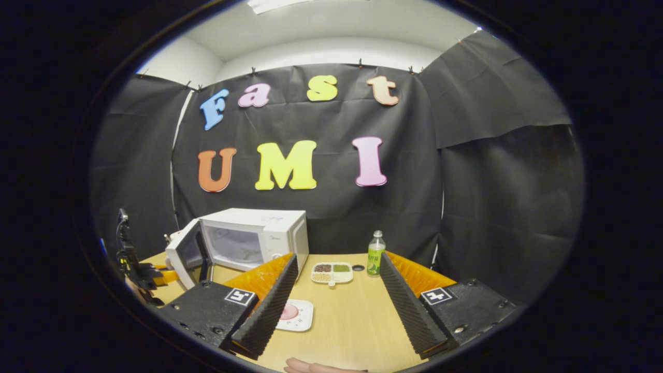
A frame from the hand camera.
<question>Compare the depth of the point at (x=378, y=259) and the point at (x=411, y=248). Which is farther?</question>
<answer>the point at (x=411, y=248)</answer>
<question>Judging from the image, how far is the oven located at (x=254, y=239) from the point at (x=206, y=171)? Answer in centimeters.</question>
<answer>57.6 cm</answer>
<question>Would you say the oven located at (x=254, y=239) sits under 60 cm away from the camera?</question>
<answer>no</answer>
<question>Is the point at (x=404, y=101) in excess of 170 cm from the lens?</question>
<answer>no</answer>
